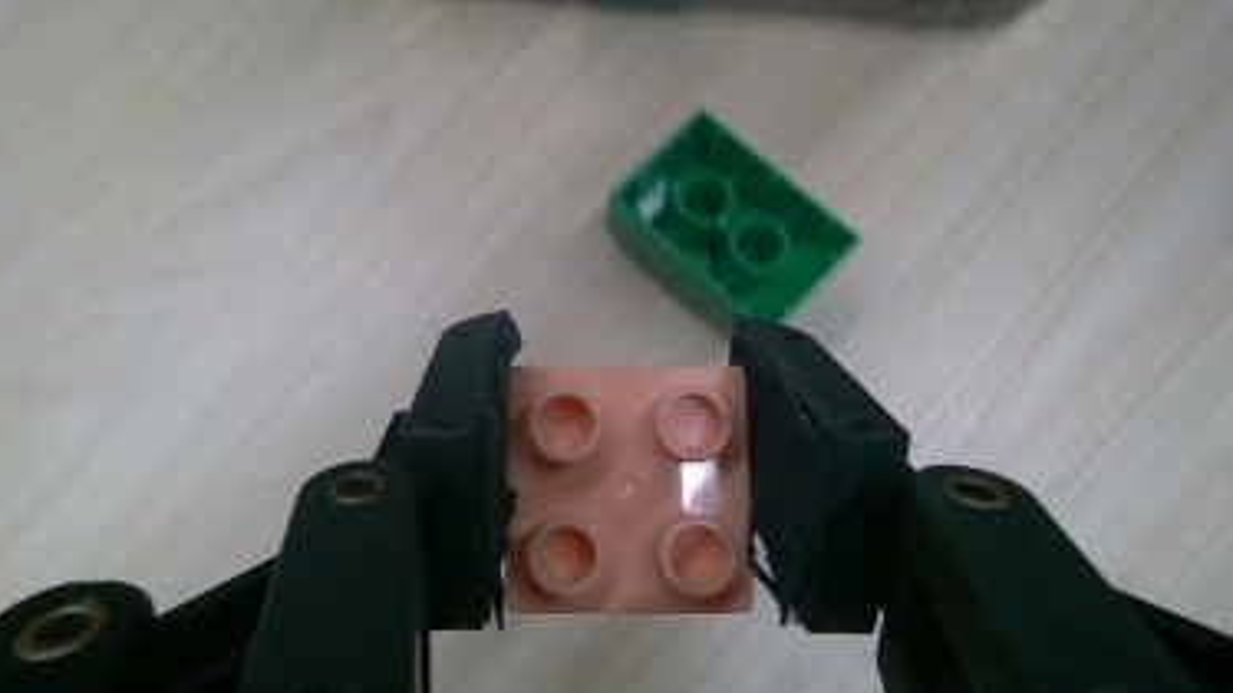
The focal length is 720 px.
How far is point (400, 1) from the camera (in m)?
0.209
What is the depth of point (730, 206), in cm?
16.3
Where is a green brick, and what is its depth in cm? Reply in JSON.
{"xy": [733, 219], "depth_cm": 17.3}
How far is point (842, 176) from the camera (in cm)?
18.8
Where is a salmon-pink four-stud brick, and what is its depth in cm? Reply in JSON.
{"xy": [631, 496], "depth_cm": 9.5}
